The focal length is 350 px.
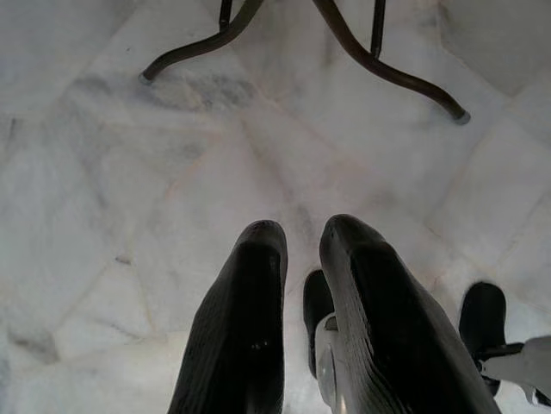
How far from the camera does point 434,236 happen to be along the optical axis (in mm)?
661

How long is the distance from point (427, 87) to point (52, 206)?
0.77 m

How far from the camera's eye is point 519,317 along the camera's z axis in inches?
25.03

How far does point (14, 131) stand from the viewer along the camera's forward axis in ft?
2.60

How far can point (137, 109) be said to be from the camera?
74.6cm

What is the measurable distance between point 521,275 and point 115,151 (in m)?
0.83

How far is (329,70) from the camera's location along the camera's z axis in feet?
2.31

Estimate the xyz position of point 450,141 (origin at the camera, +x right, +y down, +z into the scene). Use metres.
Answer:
(0.335, -0.134, 0.674)

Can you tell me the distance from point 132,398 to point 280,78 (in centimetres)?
69.3

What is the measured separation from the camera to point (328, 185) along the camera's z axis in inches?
27.00

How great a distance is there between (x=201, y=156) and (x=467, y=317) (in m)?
0.59

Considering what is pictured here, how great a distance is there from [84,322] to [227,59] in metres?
0.61

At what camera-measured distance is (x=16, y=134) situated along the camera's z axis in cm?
78.9

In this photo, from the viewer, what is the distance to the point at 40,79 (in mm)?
823

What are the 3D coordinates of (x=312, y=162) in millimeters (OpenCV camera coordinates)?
(70, -93, 692)

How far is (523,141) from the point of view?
66.3 centimetres

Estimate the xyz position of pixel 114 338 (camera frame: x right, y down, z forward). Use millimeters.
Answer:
(-323, 253, 693)

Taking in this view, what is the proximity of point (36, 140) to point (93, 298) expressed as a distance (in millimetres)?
380
